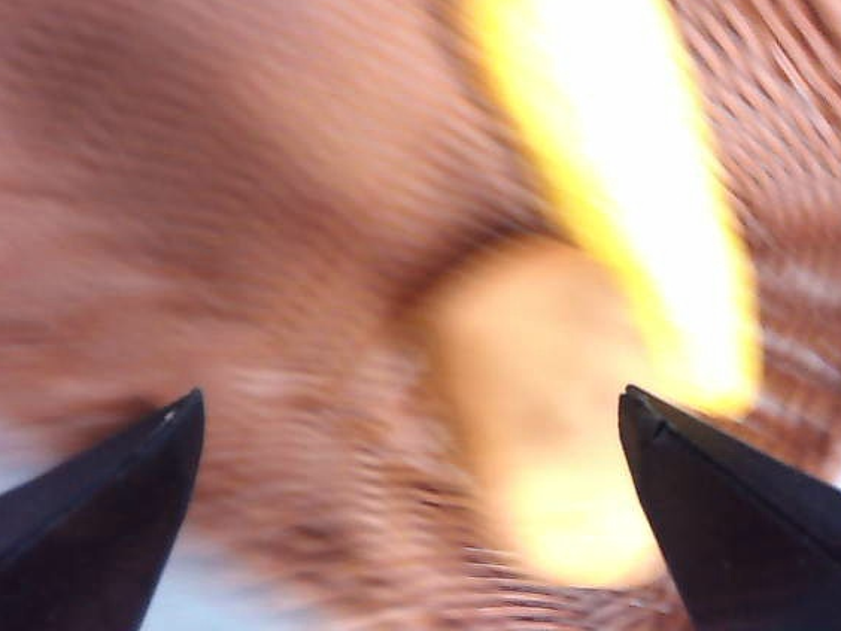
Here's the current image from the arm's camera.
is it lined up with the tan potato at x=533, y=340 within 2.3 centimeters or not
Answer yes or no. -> no
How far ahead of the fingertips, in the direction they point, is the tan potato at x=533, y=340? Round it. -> That'd be 7 centimeters.
